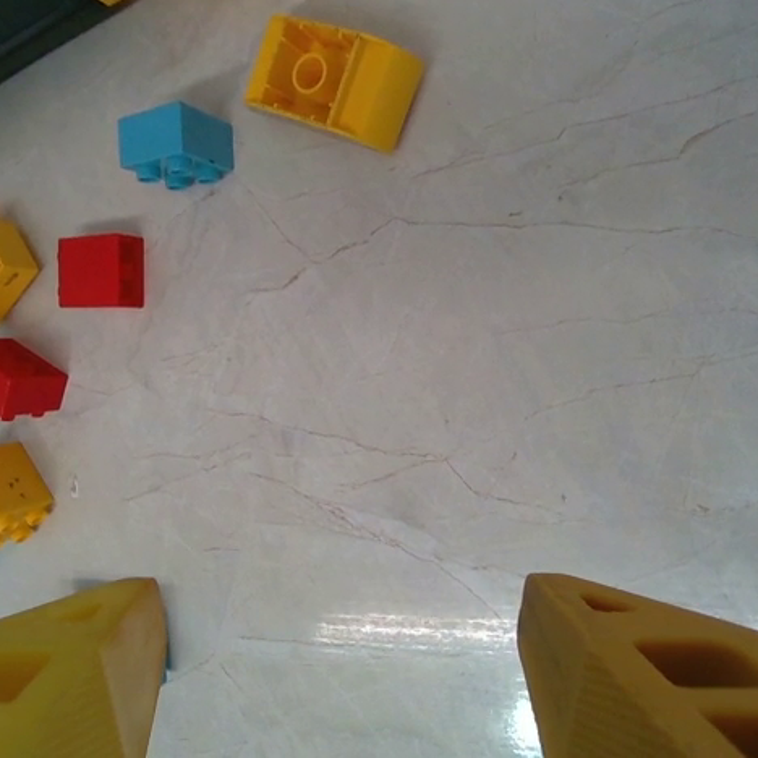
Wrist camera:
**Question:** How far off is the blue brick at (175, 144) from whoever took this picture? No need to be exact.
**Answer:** 23 centimeters

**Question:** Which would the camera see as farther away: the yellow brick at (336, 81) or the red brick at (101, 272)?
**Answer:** the red brick

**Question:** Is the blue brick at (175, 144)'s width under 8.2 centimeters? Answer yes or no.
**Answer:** yes

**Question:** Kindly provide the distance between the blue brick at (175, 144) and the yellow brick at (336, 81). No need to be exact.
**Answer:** 6 centimeters

